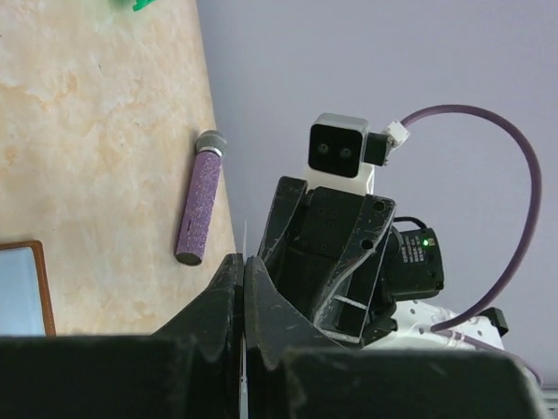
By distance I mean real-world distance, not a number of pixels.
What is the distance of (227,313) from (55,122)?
1.041 feet

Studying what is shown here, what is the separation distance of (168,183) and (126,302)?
0.187 m

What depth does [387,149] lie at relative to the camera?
12.41 inches

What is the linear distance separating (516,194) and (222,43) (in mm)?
618

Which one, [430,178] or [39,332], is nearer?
[39,332]

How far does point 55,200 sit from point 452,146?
2.227 feet

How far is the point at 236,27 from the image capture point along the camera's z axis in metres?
0.795

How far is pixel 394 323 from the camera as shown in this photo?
42.4 cm

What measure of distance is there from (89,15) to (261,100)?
1.435 feet

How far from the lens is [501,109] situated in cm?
74.4

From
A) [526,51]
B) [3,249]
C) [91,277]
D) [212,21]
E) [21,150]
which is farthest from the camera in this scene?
[212,21]

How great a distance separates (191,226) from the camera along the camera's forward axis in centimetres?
54.1

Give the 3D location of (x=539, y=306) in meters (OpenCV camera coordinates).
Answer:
(0.479, 0.179, 0.785)

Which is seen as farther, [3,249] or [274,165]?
[274,165]

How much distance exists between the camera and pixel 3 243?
262mm

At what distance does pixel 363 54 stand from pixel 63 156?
1.969 feet

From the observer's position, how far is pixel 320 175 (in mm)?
323

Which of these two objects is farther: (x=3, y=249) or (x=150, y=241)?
(x=150, y=241)

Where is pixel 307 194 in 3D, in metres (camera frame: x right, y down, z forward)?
(0.021, -0.012, 0.314)

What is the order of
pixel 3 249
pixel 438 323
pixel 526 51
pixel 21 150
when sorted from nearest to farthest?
1. pixel 3 249
2. pixel 21 150
3. pixel 438 323
4. pixel 526 51

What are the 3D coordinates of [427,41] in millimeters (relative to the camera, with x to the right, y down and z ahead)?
(263, -299, 746)

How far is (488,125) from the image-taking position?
751 millimetres

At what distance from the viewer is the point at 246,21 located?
790mm
